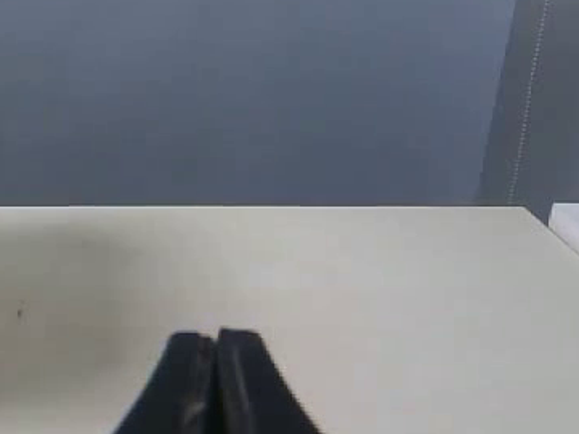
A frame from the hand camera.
Is pixel column 558, row 300 set back farther from the camera than pixel column 358, row 119? Yes or no? -> No
Pixel column 116, row 71 is how far from the camera? Answer in a sentence. -> The camera is separated from pixel column 116, row 71 by 93.8 cm.
Guess how far the dark blue wall seen at column 223, row 4 is from the lens. Answer in a sentence. -> The distance between the lens and the dark blue wall seen at column 223, row 4 is 92.8 cm.
Pixel column 209, row 181 — depth? Answer in a sentence. -> From the lens, pixel column 209, row 181 is about 102.5 cm away.
Please report the distance between the lens and pixel column 430, row 151. Answer in a sentence. -> The camera is separated from pixel column 430, row 151 by 106.8 cm.
